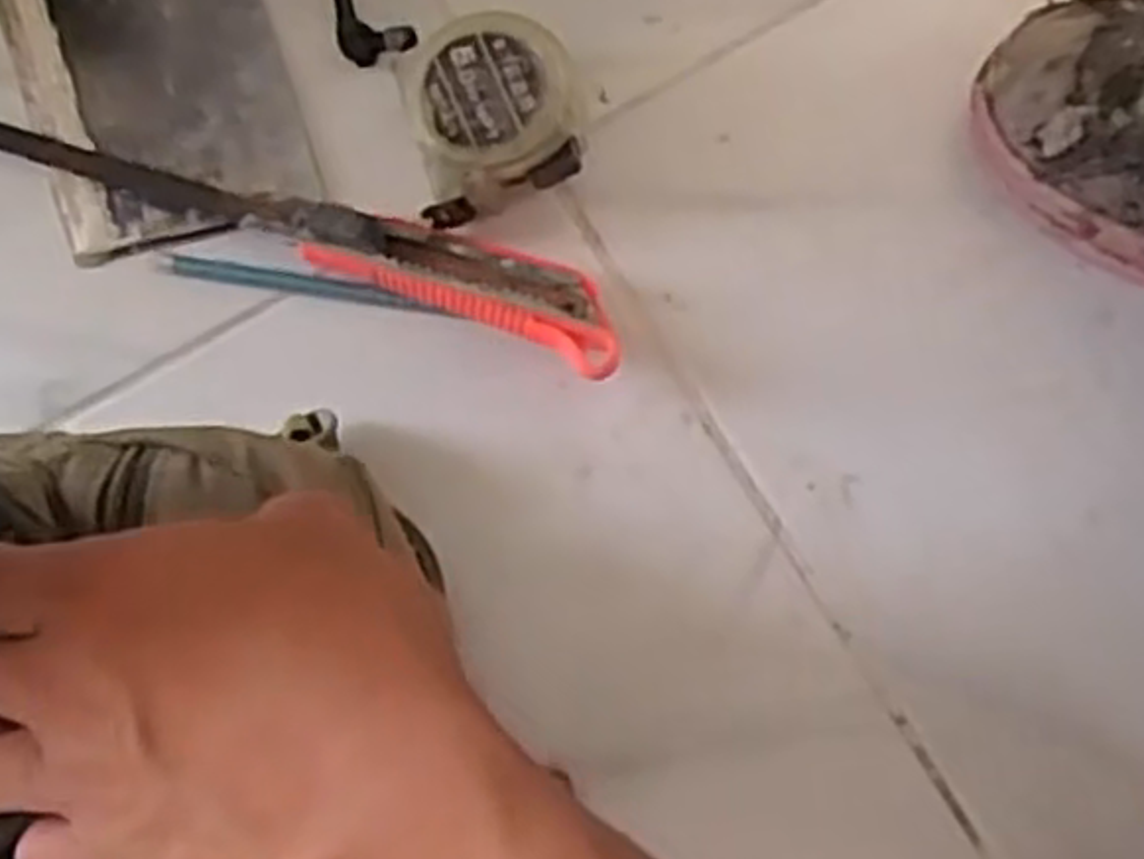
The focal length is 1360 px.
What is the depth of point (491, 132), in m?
0.472
